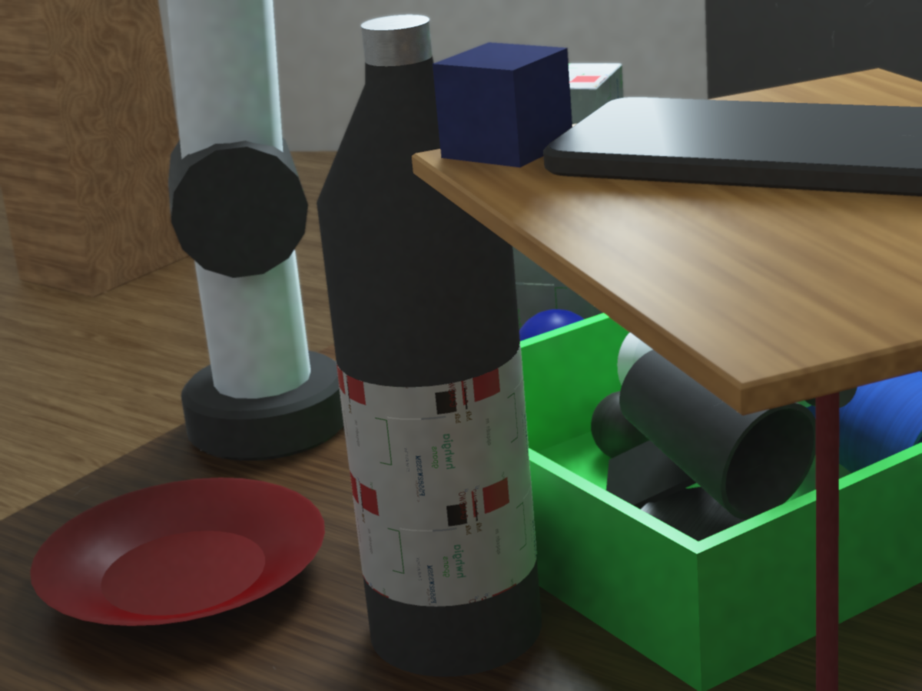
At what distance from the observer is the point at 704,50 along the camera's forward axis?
3.787 meters

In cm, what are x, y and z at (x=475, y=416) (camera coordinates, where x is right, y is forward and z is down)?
(0.7, 74.6, 3.3)

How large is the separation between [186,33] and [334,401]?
25.0 centimetres

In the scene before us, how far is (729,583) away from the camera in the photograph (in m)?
0.753

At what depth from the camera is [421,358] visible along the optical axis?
729 mm

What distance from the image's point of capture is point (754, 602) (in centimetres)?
76.7

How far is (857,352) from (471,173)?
7.45 inches

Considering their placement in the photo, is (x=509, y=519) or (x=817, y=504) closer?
(x=817, y=504)

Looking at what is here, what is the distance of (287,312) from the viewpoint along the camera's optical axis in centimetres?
102.8

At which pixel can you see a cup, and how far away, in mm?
(716,436), 798 mm

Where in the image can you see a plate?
(177, 551)

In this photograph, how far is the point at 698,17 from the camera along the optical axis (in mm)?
3761

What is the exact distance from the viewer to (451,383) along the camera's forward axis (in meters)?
0.735

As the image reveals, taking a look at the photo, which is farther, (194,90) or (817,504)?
(194,90)

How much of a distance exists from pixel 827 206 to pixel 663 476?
41.5 cm

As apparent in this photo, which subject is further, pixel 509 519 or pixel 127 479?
pixel 127 479

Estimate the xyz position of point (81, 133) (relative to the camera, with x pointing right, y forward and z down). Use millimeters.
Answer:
(-739, 3172, -413)

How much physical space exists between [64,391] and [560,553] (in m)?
2.137

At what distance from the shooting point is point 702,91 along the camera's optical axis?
3.827 m
